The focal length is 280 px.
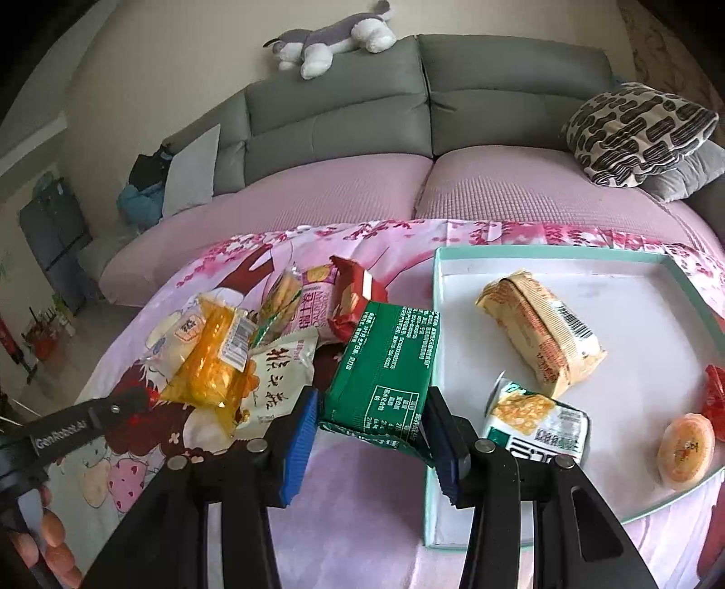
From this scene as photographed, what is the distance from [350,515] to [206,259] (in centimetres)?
45.3

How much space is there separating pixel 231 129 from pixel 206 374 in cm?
132.1

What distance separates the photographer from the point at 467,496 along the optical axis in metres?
0.063

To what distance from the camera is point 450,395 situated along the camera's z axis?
17.1 centimetres

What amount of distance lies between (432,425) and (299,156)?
1.050 metres

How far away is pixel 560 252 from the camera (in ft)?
0.701

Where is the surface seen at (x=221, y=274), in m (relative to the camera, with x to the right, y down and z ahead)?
(-0.212, -0.066, 0.362)

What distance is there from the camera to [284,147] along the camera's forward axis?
89.5 cm

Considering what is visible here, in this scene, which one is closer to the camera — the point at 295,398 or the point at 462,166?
the point at 295,398

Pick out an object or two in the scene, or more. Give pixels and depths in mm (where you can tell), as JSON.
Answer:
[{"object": "teal-edged tray", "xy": [437, 290], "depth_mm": 216}, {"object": "grey sofa", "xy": [498, 91]}, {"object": "pink cartoon-print cloth", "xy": [362, 489], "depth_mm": 142}, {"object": "plush dog", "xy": [330, 41]}]

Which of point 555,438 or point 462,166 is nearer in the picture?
point 555,438

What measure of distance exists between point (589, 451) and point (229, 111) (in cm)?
155.7

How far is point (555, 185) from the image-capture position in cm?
37.1

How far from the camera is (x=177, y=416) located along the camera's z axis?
20.5 centimetres

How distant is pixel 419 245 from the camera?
12.03 inches

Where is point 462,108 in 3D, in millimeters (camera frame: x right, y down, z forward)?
(306, -677, 668)

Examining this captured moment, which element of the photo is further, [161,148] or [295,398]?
[161,148]

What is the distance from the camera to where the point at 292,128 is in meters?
0.875
